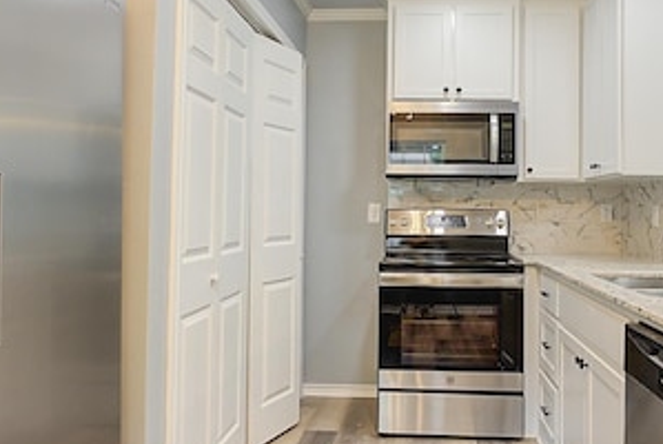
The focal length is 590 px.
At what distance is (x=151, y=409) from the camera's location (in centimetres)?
181

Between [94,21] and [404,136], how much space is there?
2007 mm

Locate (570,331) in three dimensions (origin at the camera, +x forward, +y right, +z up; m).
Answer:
(2.37, 1.01, -0.46)

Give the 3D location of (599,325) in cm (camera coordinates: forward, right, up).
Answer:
(196, 94, -36)

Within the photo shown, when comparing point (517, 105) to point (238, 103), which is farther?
point (517, 105)

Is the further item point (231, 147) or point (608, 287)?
point (231, 147)

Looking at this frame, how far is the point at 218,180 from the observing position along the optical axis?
2490mm

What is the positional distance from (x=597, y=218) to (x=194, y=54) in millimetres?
2599

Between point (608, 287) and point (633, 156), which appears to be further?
point (633, 156)

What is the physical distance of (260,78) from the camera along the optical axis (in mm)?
2921

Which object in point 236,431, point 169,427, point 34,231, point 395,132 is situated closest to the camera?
point 34,231

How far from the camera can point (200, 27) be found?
7.32 feet

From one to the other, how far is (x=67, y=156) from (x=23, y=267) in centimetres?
28

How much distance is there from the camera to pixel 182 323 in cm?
213

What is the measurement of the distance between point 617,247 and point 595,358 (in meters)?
1.73

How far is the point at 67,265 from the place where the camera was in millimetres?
1520

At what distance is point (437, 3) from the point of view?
332 centimetres

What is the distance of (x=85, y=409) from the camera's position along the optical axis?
1.59 meters

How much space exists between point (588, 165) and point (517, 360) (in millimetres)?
1143

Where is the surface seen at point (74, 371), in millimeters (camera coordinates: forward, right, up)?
(1544, -596, -354)

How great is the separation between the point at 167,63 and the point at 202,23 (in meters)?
0.44

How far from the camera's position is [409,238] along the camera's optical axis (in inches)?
142

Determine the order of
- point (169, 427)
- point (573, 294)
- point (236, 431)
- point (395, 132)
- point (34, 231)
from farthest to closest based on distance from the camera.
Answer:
point (395, 132) → point (236, 431) → point (573, 294) → point (169, 427) → point (34, 231)
